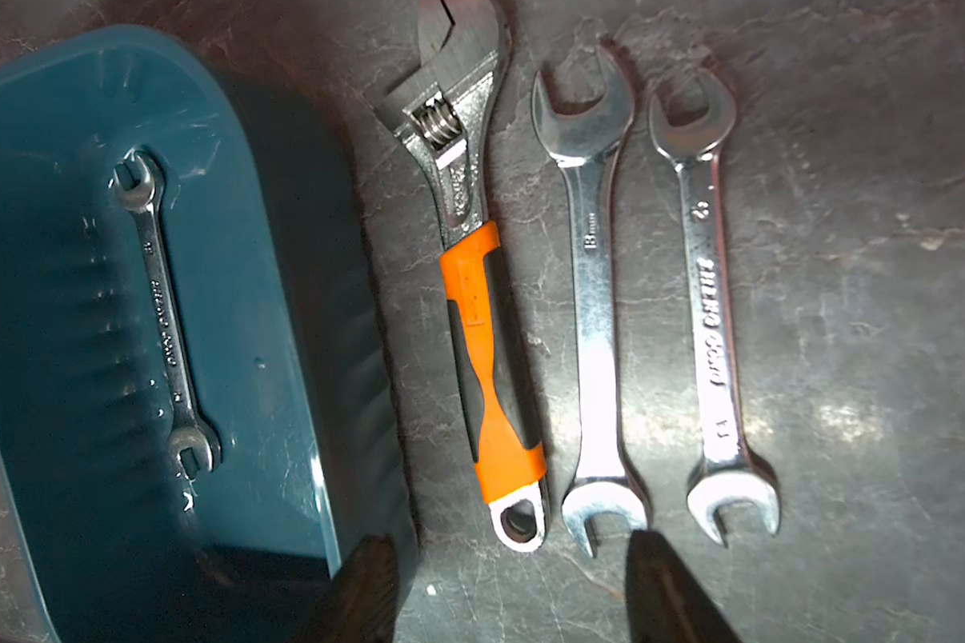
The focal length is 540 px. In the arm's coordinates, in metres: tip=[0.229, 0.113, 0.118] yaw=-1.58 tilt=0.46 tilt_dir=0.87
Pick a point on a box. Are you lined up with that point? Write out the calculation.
Box: pixel (284, 289)
Going straight down, the gripper lands at: (614, 362)
Error right in the image ≈ -0.087 m
Error up in the image ≈ 0.031 m
Image right, in the arm's axes = (cos(yaw), sin(yaw)) = (cos(-1.58), sin(-1.58)) = (-0.009, -1.000)
Image up, in the arm's axes = (-sin(yaw), cos(yaw)) = (1.000, -0.009)
Move = error right × image right + error up × image up = -0.087 × (-0.009, -1.000) + 0.031 × (1.000, -0.009) = (0.032, 0.087) m
Goal = tip + move = (0.229, 0.113) + (0.032, 0.087) = (0.261, 0.200) m
Length of the move = √(0.032² + 0.087²) = 0.093 m
Lined up (within 0.02 m)? 0.093 ≥ 0.02, so no
